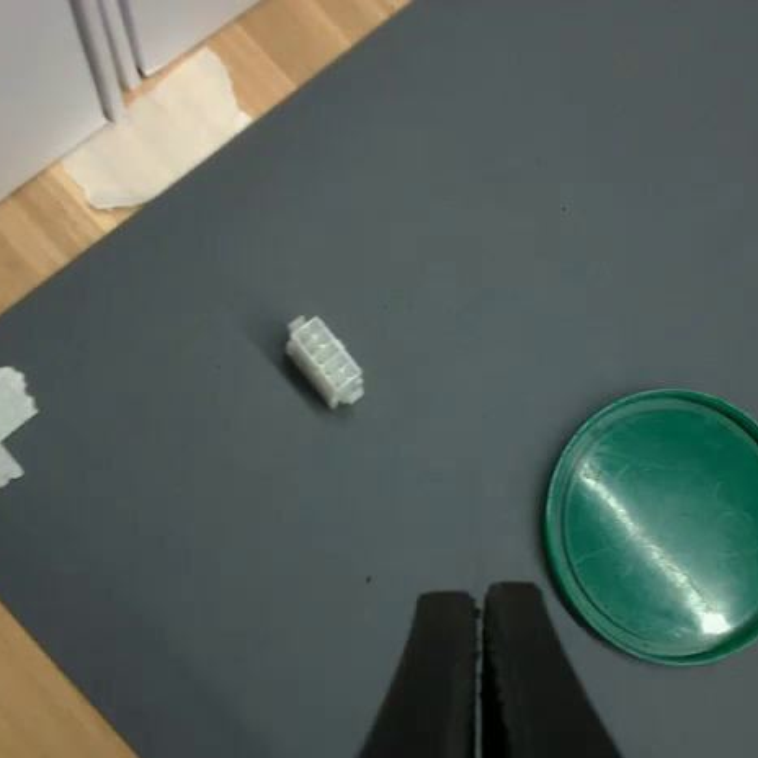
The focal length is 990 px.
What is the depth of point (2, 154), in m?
0.298
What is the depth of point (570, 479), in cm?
31.8
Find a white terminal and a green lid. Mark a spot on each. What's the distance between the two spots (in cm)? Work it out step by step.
White terminal: at (327, 361), depth ~ 30.3 cm
Green lid: at (675, 520), depth ~ 31.9 cm
Offset in the image plane ~ 12.1 cm
Depth offset = 31.9 - 30.3 = 1.6 cm
Straight-line distance = sqrt(offset in the image plane**2 + depth offset**2) = sqrt(12.1**2 + 1.6**2) = 12.2 cm
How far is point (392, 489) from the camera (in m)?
0.312
